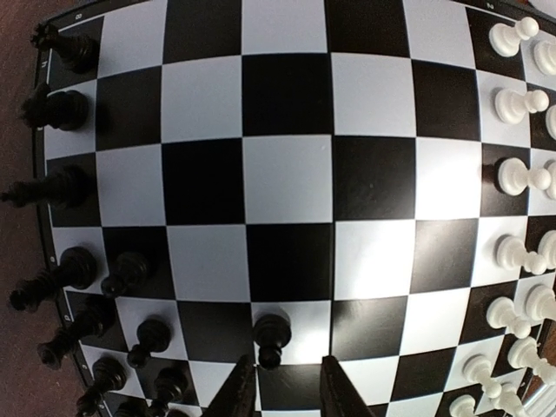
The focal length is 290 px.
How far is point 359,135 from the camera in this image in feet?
0.331

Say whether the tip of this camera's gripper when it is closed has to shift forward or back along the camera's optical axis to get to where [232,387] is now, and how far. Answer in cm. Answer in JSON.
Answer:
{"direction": "back", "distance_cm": 2.2}

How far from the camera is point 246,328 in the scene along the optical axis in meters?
0.114

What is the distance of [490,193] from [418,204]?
1.43 inches

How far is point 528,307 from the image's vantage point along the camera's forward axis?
0.360ft

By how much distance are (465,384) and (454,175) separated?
114 mm

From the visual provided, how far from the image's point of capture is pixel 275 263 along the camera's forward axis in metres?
0.109

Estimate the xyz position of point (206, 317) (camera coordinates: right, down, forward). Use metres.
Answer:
(-0.033, 0.042, 0.114)

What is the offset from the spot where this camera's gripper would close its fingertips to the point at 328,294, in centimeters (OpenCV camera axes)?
(1.6, -2.2, 1.8)

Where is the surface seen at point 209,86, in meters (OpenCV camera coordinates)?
(-0.028, -0.048, 0.098)

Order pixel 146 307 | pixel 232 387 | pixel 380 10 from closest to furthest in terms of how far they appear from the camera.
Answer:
pixel 232 387, pixel 380 10, pixel 146 307

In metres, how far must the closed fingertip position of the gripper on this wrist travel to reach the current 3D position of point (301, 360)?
0.026

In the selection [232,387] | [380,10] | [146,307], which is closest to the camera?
[232,387]

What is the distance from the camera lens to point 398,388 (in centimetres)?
12.1

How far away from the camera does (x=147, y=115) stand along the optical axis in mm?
100

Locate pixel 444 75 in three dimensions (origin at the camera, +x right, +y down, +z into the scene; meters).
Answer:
(0.063, -0.057, 0.096)

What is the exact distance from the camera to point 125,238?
4.26 inches

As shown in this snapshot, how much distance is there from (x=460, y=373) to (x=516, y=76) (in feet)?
0.490

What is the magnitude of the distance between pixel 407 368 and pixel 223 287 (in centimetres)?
9.4

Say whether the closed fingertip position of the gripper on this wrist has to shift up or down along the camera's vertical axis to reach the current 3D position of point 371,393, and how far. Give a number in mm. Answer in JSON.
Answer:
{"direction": "down", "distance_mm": 33}

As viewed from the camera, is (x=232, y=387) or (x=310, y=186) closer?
(x=232, y=387)

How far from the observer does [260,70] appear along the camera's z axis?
0.097 metres

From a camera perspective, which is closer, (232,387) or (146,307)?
(232,387)

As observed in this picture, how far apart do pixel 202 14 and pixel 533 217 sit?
171 millimetres

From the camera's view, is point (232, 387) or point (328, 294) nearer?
point (232, 387)

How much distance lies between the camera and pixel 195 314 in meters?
0.114

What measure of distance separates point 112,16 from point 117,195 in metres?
0.080
